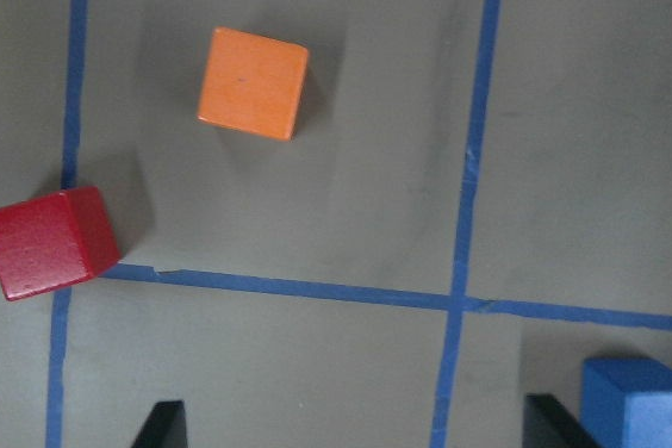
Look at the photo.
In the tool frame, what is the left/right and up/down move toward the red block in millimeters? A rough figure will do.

148 left, then 29 up

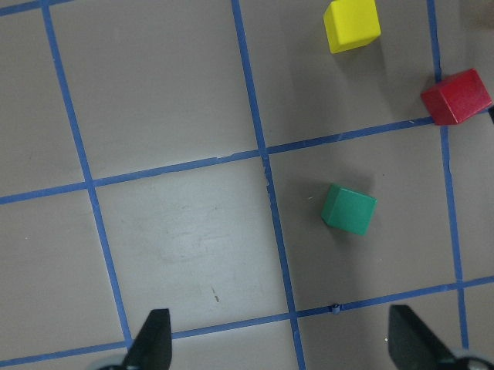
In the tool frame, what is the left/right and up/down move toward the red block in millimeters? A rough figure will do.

236 right, then 136 up

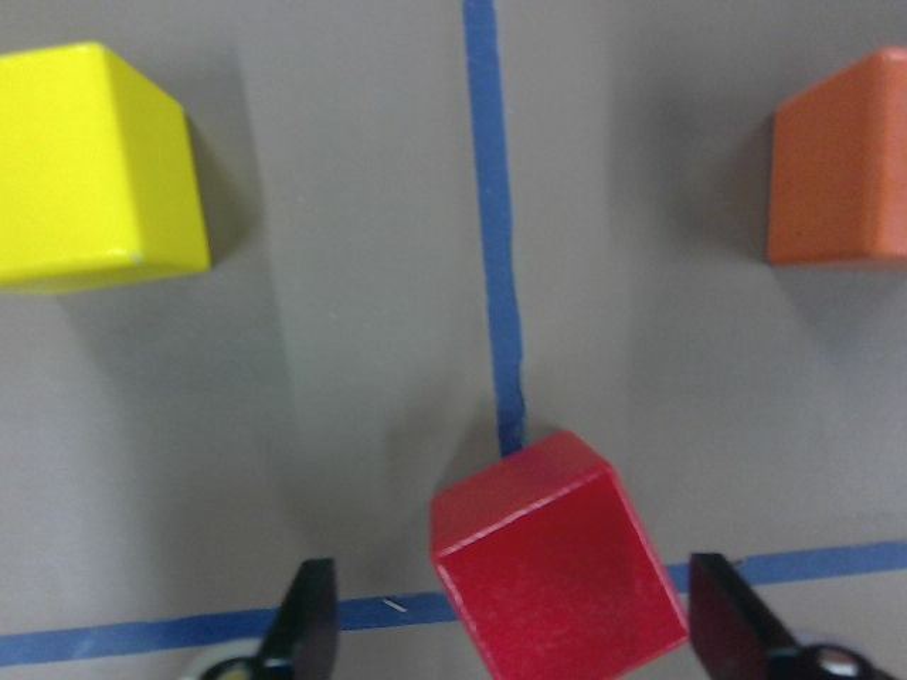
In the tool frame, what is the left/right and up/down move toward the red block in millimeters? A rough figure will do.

14 right, then 6 down

